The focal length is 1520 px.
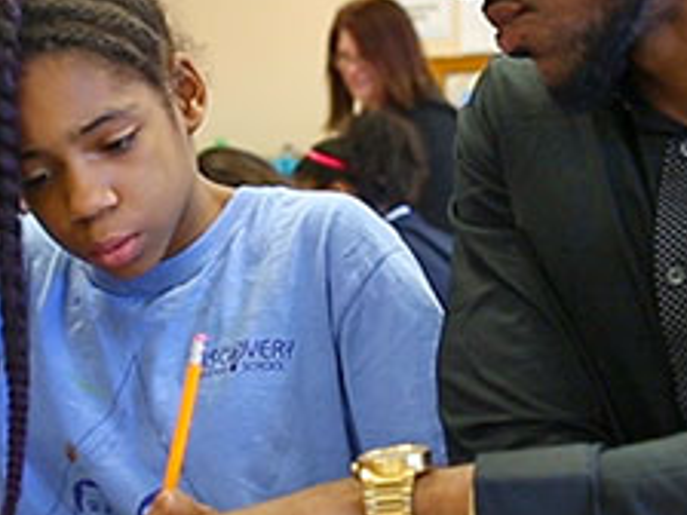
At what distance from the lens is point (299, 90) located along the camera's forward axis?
544 cm

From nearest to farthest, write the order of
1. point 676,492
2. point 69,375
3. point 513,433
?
point 676,492 < point 513,433 < point 69,375

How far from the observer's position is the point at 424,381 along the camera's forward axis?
1201mm

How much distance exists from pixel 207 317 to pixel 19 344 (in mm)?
162

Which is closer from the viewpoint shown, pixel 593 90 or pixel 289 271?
pixel 593 90

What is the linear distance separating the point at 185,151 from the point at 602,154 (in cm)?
40

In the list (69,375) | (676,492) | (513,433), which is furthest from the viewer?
(69,375)

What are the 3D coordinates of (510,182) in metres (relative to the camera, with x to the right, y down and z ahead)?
(0.12, -0.05, 1.07)

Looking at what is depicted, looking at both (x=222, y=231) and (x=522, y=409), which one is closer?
(x=522, y=409)

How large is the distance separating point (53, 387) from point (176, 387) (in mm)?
103

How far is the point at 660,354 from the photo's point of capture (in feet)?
3.30

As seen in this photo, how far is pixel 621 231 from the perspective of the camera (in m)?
1.01

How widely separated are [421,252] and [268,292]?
132cm

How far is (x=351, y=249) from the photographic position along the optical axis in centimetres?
128

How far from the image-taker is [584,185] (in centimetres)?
102

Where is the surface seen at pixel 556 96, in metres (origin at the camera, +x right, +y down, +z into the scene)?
(0.15, -0.11, 1.03)

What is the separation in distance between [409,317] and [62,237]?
0.93 ft

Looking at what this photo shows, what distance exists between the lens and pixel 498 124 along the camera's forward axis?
43.5 inches

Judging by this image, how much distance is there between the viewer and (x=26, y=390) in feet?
3.90

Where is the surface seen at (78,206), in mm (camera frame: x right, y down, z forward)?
(-204, -39, 1178)

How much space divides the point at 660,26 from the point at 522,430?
29 centimetres

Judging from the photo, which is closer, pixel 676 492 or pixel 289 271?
pixel 676 492

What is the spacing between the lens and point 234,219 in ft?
4.36
